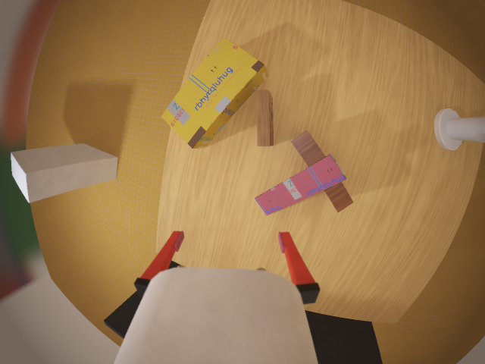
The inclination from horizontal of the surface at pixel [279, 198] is 29 degrees.
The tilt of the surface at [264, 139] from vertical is 90 degrees.
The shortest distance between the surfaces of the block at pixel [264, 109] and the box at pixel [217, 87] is 0.8 in.
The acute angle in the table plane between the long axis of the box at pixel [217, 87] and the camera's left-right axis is 47 degrees.
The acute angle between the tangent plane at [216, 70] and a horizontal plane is 0 degrees.
